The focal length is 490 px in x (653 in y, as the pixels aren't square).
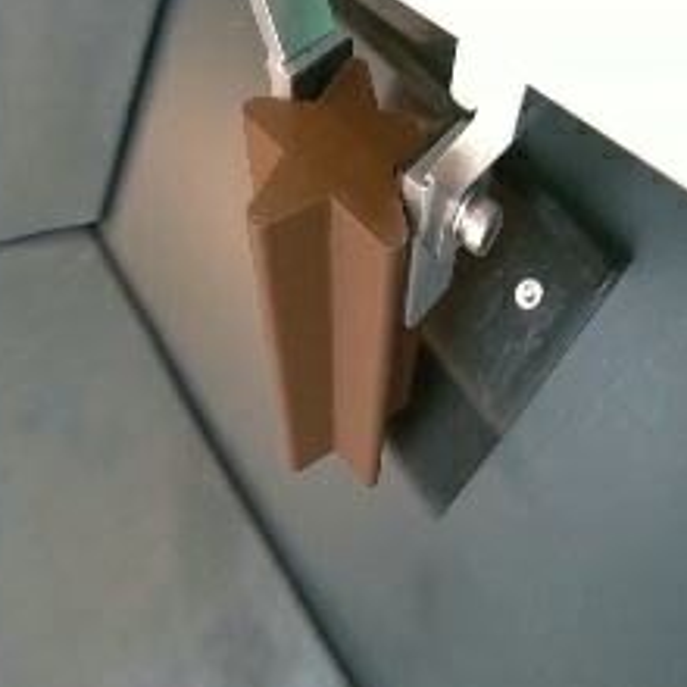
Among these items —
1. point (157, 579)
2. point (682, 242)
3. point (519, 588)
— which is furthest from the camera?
point (157, 579)

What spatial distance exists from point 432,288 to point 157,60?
0.921 ft

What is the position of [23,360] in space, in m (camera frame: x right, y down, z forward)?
(-0.232, 0.009, 0.351)

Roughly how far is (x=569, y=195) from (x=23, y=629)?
351mm

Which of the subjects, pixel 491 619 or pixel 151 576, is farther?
pixel 151 576

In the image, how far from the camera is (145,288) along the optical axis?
0.36 meters

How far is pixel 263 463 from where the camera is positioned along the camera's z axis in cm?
31.3

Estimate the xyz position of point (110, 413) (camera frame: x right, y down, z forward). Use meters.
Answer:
(-0.160, 0.036, 0.335)

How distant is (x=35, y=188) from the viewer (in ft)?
1.19

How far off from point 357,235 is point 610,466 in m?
0.15

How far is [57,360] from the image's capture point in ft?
1.15

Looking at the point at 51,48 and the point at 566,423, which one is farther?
the point at 51,48

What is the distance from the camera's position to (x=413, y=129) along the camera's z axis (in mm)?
125

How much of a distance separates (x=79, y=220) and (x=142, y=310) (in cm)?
7.5

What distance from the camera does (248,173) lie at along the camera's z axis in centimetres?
29.3

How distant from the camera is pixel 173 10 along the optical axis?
0.31 metres

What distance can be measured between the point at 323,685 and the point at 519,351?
0.601 ft

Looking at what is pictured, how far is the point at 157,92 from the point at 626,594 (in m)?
0.35

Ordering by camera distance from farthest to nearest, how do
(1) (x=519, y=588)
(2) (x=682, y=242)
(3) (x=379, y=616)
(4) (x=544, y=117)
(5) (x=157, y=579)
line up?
(5) (x=157, y=579)
(3) (x=379, y=616)
(1) (x=519, y=588)
(4) (x=544, y=117)
(2) (x=682, y=242)

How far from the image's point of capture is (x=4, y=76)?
1.065 feet

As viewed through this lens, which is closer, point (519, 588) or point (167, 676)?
point (519, 588)

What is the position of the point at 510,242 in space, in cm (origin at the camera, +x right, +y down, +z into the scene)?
(7.1, -3.2, 20.6)

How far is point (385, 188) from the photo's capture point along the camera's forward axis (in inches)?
4.50
